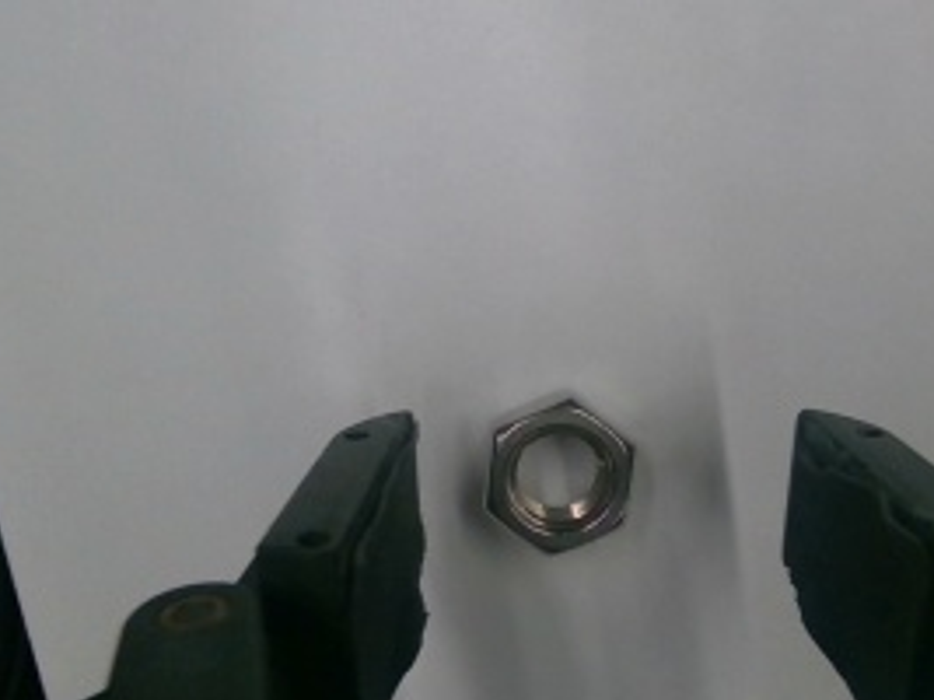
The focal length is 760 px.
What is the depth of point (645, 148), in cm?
11.3
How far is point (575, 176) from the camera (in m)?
0.113
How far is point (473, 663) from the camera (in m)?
0.124
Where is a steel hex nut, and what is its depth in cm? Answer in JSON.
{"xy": [557, 526], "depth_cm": 11.3}
